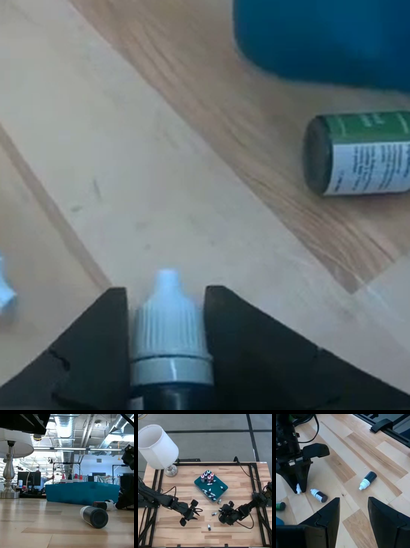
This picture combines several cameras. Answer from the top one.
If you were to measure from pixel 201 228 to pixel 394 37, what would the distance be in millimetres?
65

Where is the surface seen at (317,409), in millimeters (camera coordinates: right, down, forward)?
(13, 25, 61)

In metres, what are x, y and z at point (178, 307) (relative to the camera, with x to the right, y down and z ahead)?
(-0.005, 0.020, 0.096)

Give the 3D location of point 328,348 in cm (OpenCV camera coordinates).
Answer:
(2.6, 3.1, 11.0)

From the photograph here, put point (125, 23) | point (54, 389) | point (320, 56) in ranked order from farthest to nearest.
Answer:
point (125, 23), point (320, 56), point (54, 389)

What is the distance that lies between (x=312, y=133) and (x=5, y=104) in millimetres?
87

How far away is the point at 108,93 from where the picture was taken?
0.468 ft

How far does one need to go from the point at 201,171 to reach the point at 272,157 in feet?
0.063

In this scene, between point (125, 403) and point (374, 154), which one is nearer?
point (125, 403)

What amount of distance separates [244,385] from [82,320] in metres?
0.030

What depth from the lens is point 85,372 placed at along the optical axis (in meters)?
0.066

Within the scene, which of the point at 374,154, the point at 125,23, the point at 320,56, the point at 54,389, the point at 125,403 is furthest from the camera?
the point at 125,23

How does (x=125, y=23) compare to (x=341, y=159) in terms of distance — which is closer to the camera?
(x=341, y=159)

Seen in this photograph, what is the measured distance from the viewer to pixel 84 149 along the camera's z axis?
133mm

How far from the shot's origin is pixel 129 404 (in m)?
0.085

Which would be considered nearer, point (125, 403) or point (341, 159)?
point (125, 403)

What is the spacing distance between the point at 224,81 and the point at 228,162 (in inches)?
1.10

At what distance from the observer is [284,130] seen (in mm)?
138

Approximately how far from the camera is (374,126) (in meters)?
0.118

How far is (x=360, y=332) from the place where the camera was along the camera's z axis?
11.2 cm

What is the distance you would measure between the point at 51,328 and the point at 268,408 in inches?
2.24

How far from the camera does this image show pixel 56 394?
5.9 centimetres

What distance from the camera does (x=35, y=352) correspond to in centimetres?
10.5
